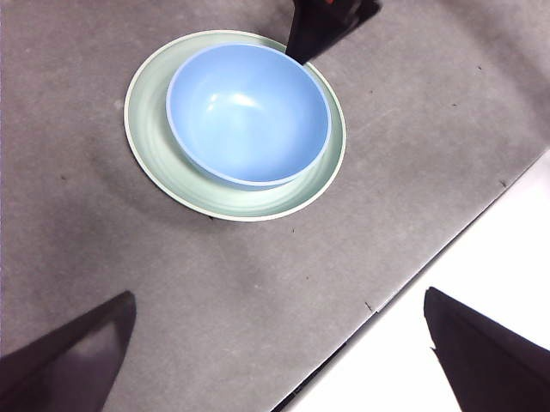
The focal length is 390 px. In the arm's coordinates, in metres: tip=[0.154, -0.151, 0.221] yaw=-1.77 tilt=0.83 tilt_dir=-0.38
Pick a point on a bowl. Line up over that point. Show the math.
Bowl: pixel (247, 112)
Going straight down, the gripper lands at: (232, 356)
Error right in the picture ≈ 0.001 m
Error up in the picture ≈ 0.223 m
Picture right, in the arm's axes = (cos(yaw), sin(yaw)) = (cos(-1.77), sin(-1.77)) = (-0.198, -0.980)
Picture up, in the arm's axes = (-sin(yaw), cos(yaw)) = (0.980, -0.198)
Move = error right × picture right + error up × picture up = 0.001 × (-0.198, -0.980) + 0.223 × (0.980, -0.198) = (0.218, -0.045) m
Target = tip + move = (0.154, -0.151) + (0.218, -0.045) = (0.372, -0.196) m
Distance to move = √(0.218² + (-0.045)²) = 0.223 m
Already lined up (within 0.02 m)? 0.223 ≥ 0.02, so no
